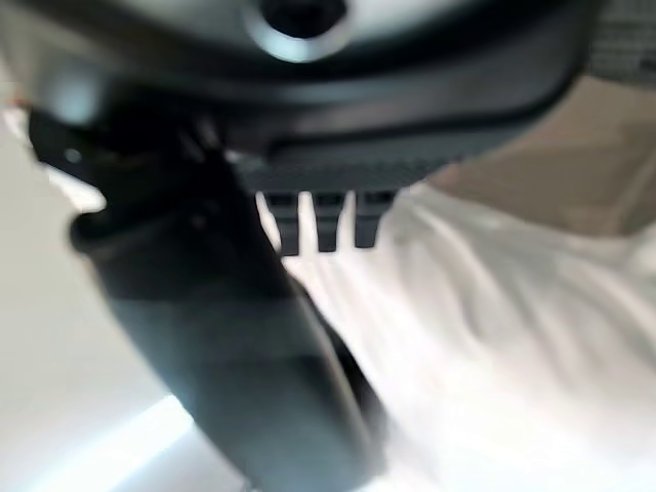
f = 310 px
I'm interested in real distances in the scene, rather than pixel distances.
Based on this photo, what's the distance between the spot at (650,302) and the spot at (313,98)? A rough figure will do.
roughly 22 centimetres
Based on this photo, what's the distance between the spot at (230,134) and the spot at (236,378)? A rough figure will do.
roughly 5 centimetres
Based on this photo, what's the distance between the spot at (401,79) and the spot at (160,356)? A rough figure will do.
roughly 7 centimetres
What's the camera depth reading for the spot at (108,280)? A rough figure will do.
roughly 6 centimetres
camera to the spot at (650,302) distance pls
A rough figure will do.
roughly 17 centimetres
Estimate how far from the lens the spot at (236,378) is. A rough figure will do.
roughly 7 centimetres
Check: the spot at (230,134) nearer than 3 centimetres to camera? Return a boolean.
false
